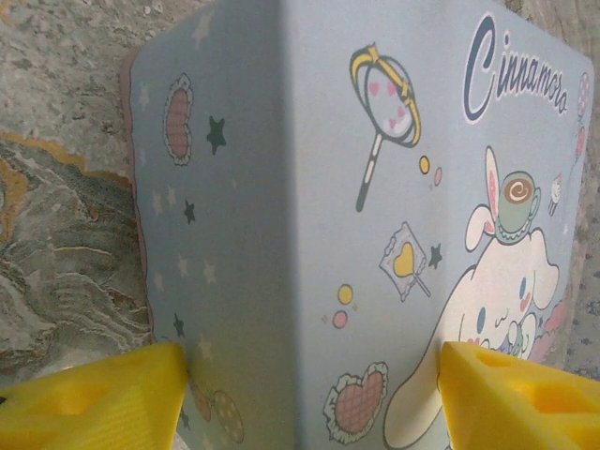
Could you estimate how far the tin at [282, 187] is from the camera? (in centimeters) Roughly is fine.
~5 cm

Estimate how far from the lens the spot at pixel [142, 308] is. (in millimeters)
~113 mm

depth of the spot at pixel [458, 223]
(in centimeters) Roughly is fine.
~9 cm

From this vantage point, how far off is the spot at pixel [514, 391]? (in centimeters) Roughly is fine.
~7 cm

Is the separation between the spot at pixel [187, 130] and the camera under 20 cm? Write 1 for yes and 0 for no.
1

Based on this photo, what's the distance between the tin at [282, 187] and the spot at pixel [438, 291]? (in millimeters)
~50 mm

